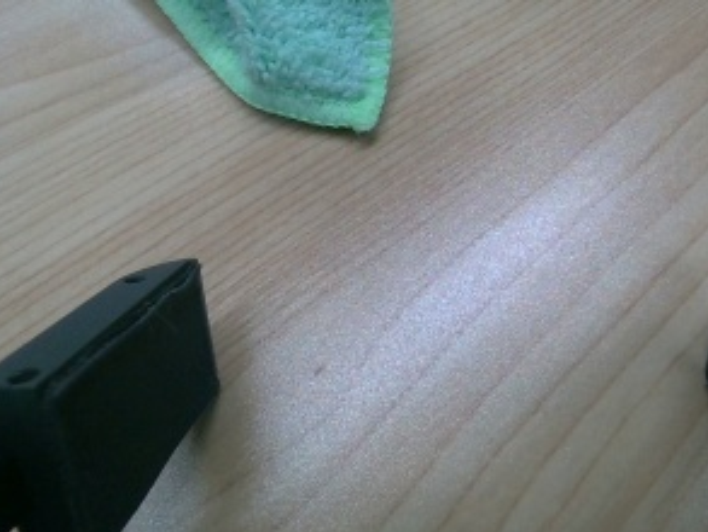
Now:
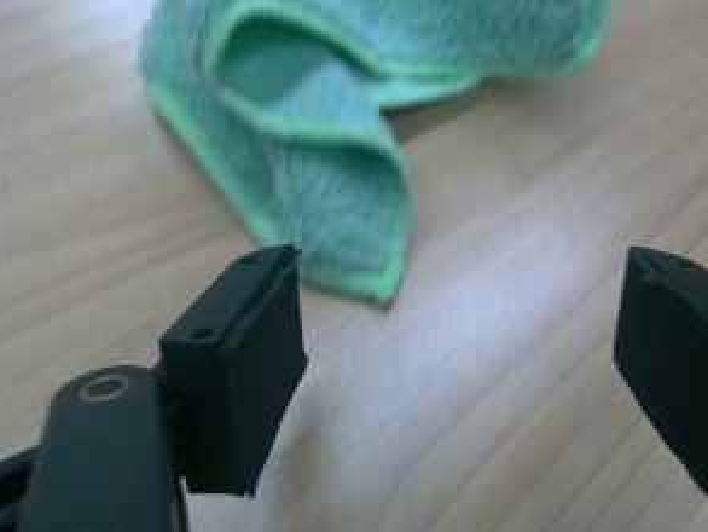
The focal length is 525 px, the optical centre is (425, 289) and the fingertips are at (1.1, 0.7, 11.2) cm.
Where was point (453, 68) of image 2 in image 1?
out of view
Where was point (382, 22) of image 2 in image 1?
out of view
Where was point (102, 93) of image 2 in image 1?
out of view
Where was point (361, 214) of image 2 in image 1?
[331, 29]
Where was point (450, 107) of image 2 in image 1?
out of view
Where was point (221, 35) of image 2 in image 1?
out of view
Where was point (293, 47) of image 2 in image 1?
out of view
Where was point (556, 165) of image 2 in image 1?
out of view
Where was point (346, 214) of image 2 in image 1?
[313, 29]
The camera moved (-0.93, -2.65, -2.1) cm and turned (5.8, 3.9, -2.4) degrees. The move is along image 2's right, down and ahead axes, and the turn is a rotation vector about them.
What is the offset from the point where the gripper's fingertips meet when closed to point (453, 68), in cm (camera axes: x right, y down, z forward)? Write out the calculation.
Match in image 1: out of view, so can't triangulate
Depth ≈ 17.5 cm
Right of the camera = (x − centre x) × depth ÷ focal length = (453 − 425) × 17.5 ÷ 525 = 0.9 cm
Down from the camera = (y − centre y) × depth ÷ focal length = (68 − 289) × 17.5 ÷ 525 = -7.4 cm
From the fingertips = (right, down, depth) − fingertips = (0.9, -7.4, 17.5) − (1.1, 0.7, 11.2) = (-0.2, -8.1, 6.3) cm
If I closed now, would that point be between the fingertips? no
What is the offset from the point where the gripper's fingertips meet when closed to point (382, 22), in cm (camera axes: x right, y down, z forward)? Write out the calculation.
Match in image 1: out of view, so can't triangulate
Depth ≈ 17.3 cm
Right of the camera = (x − centre x) × depth ÷ focal length = (382 − 425) × 17.3 ÷ 525 = -1.4 cm
Down from the camera = (y − centre y) × depth ÷ focal length = (22 − 289) × 17.3 ÷ 525 = -8.8 cm
From the fingertips = (right, down, depth) − fingertips = (-1.4, -8.8, 17.3) − (1.1, 0.7, 11.2) = (-2.5, -9.5, 6.1) cm
If I closed now, would that point be between the fingertips? no
